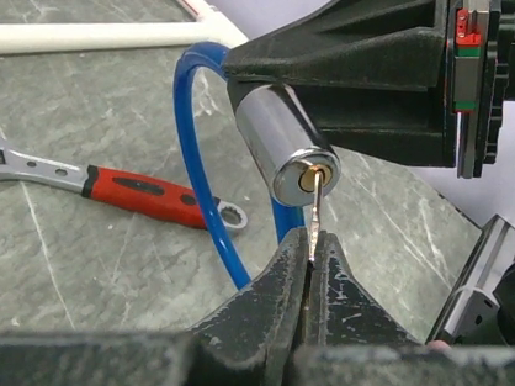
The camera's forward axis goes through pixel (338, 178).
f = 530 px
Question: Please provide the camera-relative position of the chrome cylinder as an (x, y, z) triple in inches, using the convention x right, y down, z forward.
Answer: [-0.6, -0.4, 6.6]

